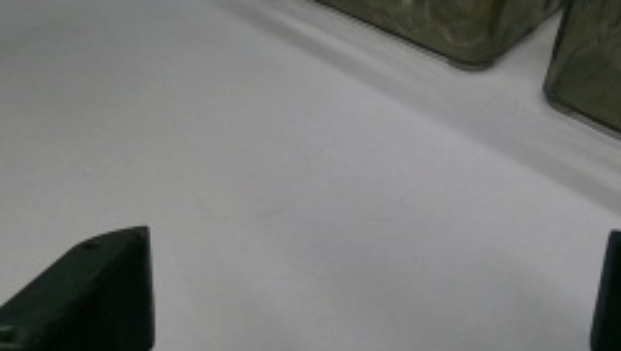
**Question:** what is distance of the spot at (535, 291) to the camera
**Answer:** 14.6 centimeters

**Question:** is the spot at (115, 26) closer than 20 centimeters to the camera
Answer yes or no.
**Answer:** no

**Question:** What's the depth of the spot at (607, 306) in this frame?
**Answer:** 9.1 centimeters

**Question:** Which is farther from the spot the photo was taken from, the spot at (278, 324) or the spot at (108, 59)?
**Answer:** the spot at (108, 59)

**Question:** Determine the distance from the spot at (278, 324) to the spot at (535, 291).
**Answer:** 7.0 centimeters

